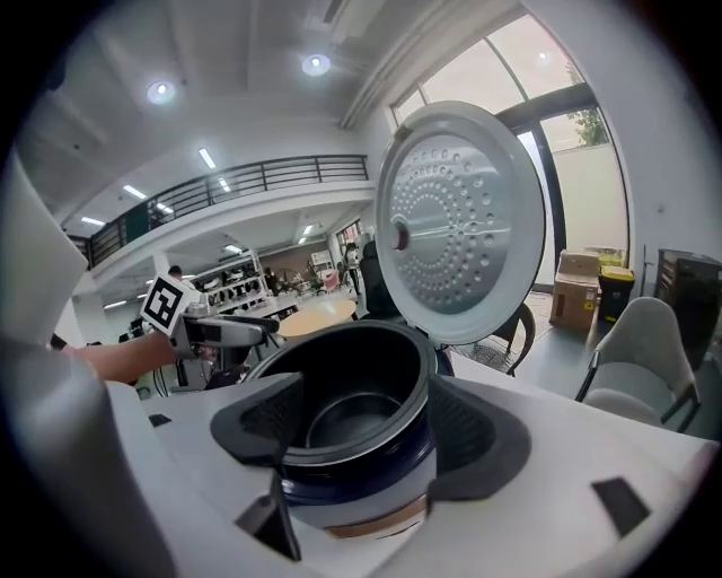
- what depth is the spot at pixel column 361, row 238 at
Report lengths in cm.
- About 594.6 cm
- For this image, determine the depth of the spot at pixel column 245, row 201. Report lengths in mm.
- About 3295 mm
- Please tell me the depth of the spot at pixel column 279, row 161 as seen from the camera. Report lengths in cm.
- About 366.2 cm
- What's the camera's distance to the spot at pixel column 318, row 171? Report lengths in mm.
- About 4142 mm
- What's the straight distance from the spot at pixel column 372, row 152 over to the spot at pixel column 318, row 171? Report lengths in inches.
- About 67.5 in
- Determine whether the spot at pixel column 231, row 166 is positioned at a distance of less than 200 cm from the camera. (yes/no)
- No
